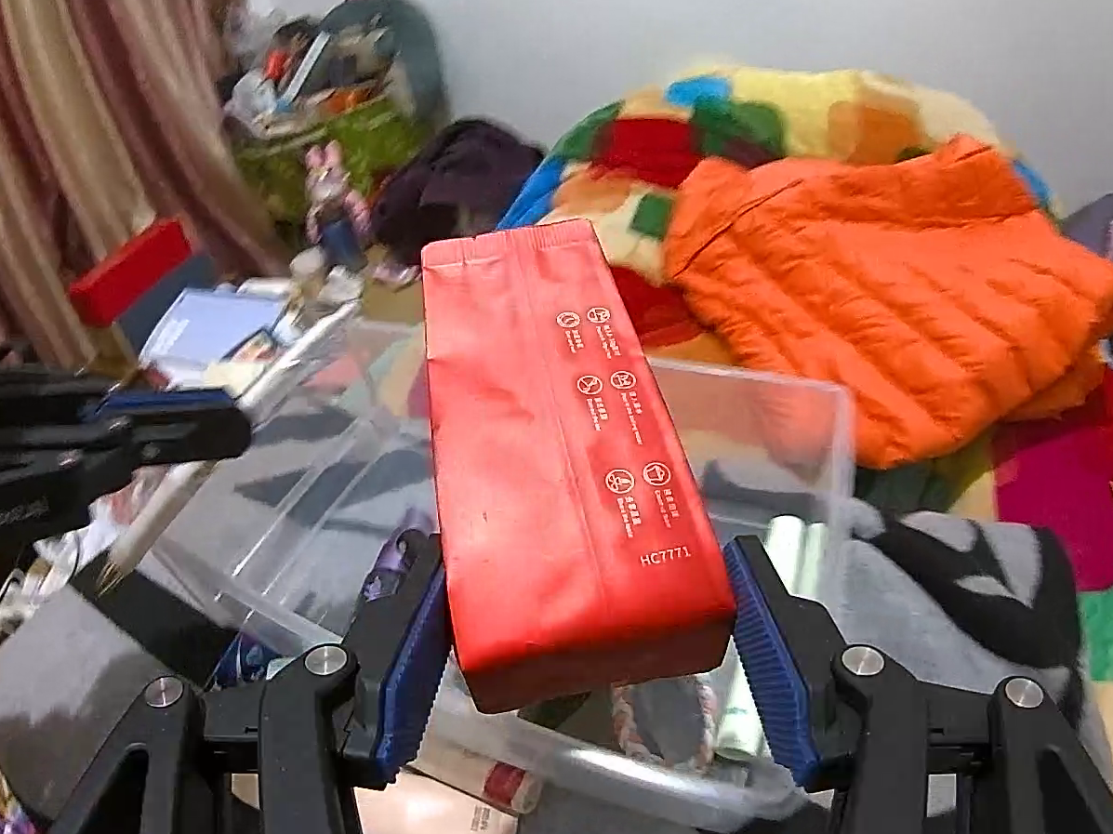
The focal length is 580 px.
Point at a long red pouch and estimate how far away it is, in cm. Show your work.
Pixel: (554, 461)
Edge pixels: (435, 484), (677, 435)
Apparent span = √((677 − 435)² + (484 − 435)²) = 247 px
True span ≈ 5.3 cm
Depth = focal length × true span / apparent span = 580 × 5.3 / 247 = 12.4 cm
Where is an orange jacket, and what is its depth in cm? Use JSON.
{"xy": [880, 312], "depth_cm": 41.9}
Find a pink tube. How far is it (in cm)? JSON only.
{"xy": [443, 814], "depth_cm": 15.5}
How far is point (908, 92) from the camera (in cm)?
65.2
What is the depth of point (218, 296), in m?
0.85
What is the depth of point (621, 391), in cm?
13.2
